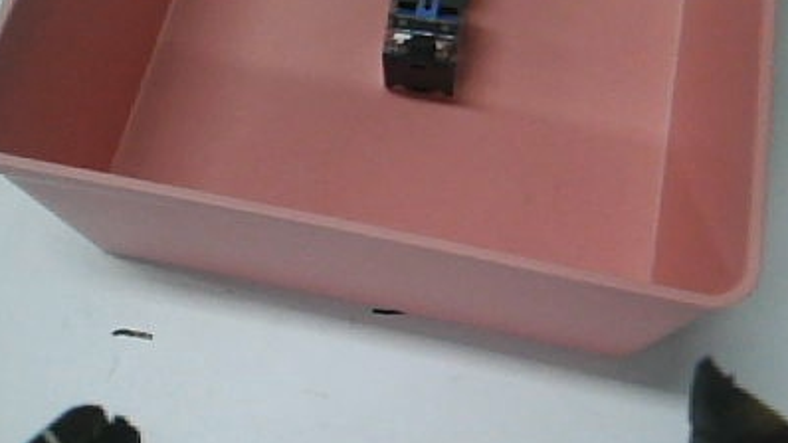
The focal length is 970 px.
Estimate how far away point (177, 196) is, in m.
0.279
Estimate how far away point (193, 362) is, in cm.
36.5
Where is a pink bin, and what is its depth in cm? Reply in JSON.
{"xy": [177, 88], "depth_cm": 40.5}
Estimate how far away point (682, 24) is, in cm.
41.5
